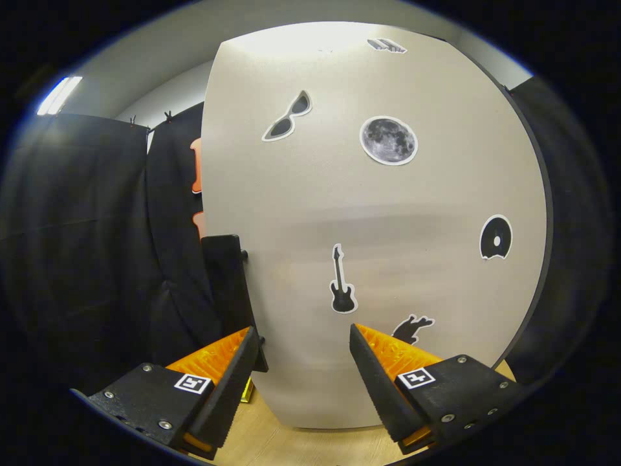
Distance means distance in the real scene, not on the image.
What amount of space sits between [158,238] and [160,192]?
230 mm

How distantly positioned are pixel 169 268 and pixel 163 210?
0.287m

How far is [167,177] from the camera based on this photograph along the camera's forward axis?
0.728 m

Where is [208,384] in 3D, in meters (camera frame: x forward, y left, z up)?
(0.063, 0.045, -0.078)

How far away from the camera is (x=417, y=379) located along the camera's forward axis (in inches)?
2.50

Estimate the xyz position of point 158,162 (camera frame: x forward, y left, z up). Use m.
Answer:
(0.724, 0.675, 0.377)

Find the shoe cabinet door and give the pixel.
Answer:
[380, 220]

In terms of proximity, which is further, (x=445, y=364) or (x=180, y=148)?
(x=180, y=148)

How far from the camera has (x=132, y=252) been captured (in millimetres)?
637

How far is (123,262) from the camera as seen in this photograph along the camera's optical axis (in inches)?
23.26

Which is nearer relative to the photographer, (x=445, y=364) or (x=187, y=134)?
(x=445, y=364)

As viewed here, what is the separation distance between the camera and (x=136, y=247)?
0.655 meters

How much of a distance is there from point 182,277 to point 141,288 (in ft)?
0.660

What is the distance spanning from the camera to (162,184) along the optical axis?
2.399 ft

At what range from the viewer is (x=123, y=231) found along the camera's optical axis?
610mm

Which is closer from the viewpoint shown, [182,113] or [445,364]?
[445,364]

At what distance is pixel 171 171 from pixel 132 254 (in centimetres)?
43.1

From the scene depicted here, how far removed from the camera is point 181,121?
0.695 m
